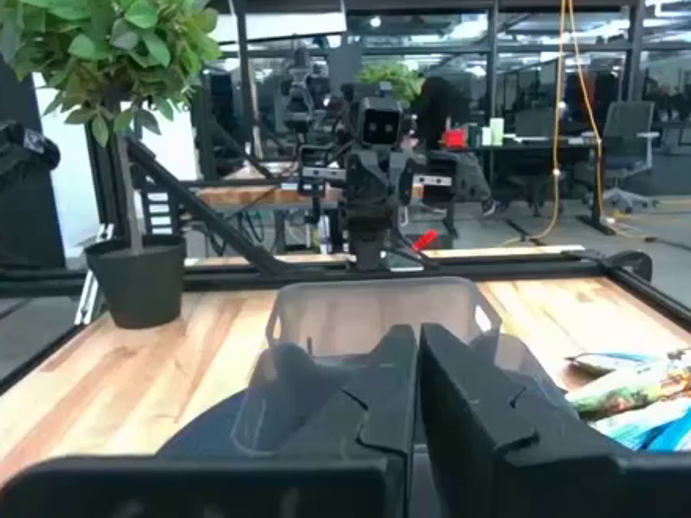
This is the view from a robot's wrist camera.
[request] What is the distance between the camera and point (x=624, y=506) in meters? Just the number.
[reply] 0.04
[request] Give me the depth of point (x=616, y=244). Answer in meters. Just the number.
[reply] 3.82
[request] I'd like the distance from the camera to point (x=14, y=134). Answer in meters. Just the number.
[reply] 0.94
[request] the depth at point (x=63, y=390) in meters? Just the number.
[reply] 0.51
